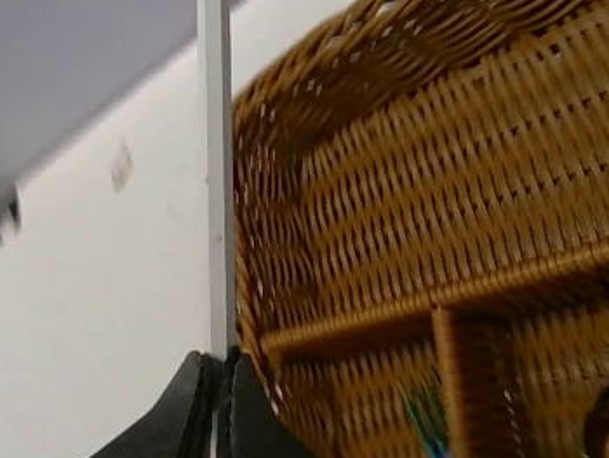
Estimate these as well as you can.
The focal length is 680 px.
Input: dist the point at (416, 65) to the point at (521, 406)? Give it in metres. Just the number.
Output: 0.153
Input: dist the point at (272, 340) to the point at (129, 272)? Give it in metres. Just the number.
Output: 0.210
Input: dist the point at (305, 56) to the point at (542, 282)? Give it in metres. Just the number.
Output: 0.146
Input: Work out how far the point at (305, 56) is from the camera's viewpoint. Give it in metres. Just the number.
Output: 0.311
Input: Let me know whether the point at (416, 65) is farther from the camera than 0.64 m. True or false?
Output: false
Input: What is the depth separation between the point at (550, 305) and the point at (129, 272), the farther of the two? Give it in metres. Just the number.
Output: 0.205
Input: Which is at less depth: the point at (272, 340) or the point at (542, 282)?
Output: point at (542, 282)
